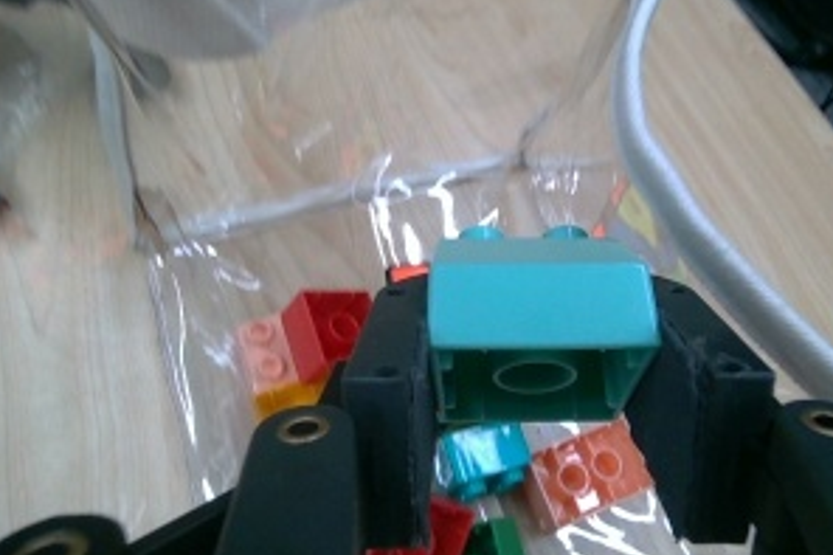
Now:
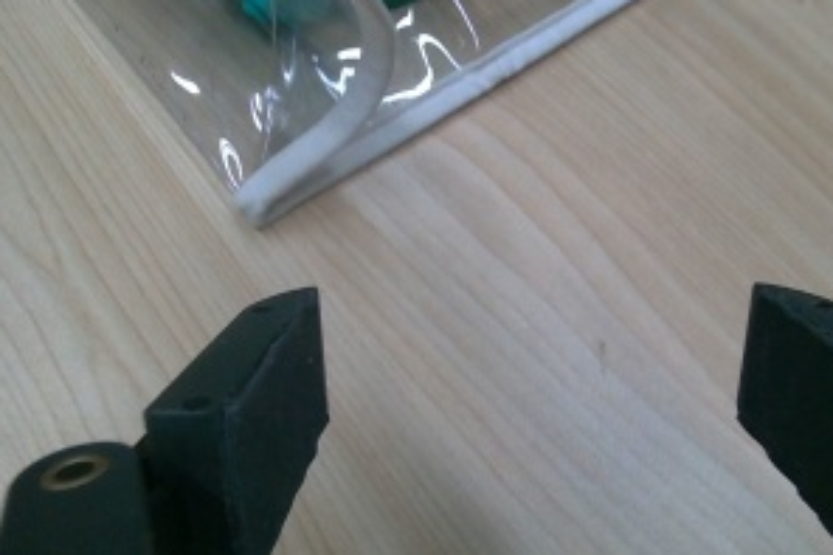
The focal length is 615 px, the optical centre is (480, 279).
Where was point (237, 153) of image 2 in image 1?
out of view
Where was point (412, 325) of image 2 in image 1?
out of view
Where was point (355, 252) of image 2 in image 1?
out of view
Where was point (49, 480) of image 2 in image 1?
on the gripper
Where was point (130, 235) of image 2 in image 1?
out of view
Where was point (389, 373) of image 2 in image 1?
out of view
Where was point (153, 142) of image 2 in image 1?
out of view
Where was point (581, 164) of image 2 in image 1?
out of view
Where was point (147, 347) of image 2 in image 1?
out of view
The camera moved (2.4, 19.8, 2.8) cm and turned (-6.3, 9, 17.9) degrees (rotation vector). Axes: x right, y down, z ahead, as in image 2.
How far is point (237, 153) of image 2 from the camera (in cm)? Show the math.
Same point in image 1: out of view, so can't triangulate
Depth ≈ 17.9 cm
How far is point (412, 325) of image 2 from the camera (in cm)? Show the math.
Same point in image 1: out of view, so can't triangulate
Depth ≈ 16.7 cm
